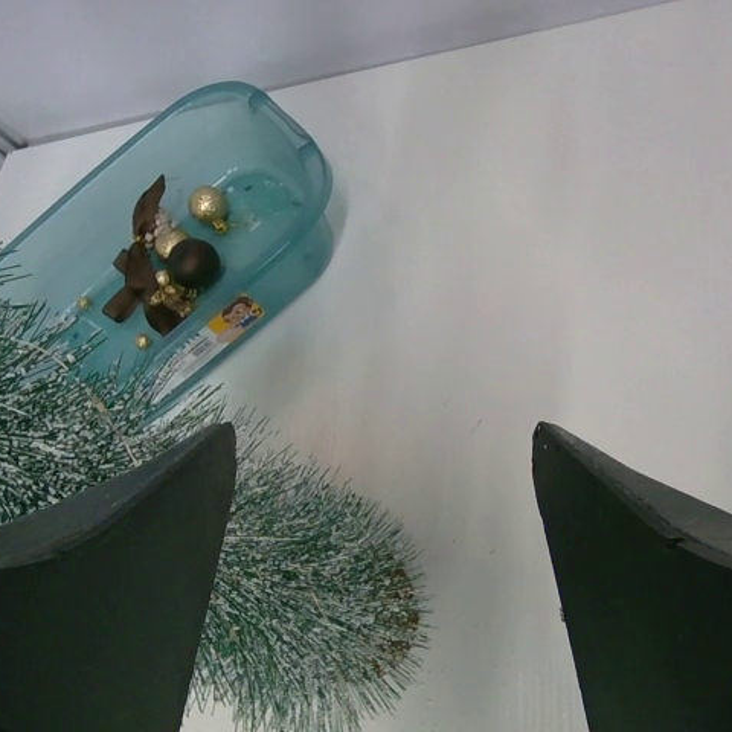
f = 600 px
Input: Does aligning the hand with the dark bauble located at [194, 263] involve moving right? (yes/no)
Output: No
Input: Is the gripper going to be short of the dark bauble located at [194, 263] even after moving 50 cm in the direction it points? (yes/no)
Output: No
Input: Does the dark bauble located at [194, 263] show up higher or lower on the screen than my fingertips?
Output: Higher
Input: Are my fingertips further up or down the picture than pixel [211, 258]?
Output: Down
